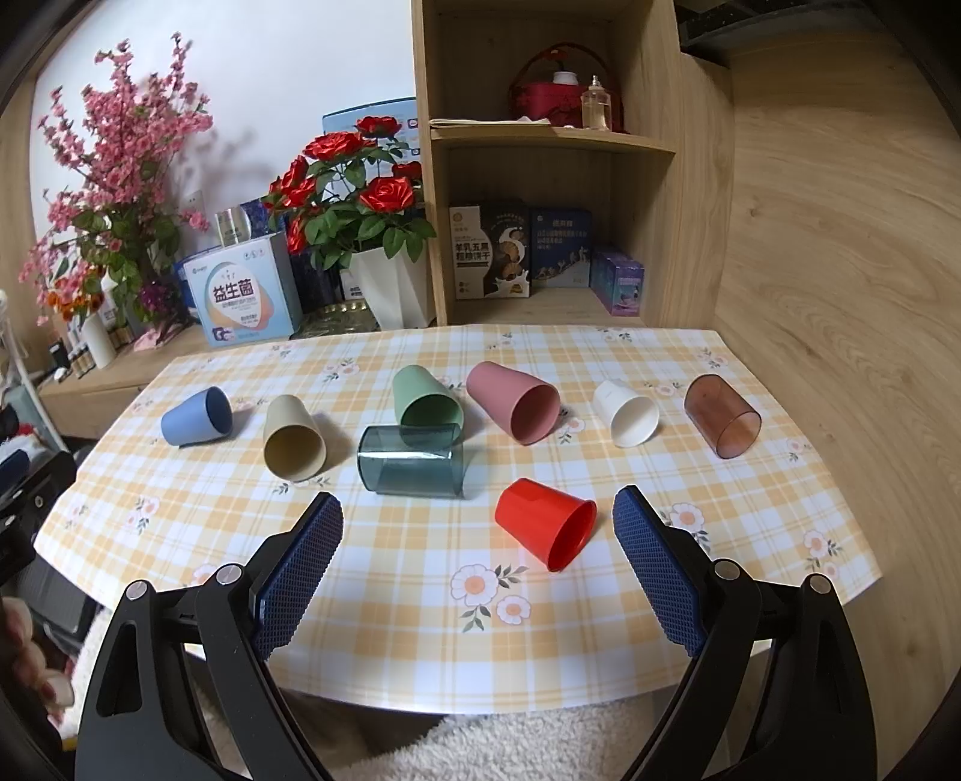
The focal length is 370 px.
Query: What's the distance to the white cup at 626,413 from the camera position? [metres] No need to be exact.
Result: 0.41m
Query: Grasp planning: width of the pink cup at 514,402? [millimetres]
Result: 64mm
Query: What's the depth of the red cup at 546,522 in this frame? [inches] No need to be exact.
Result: 10in
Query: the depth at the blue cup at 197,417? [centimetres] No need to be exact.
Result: 40cm
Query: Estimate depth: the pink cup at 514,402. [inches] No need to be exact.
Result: 15in
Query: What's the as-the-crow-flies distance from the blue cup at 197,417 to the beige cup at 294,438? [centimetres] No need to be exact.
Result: 16cm
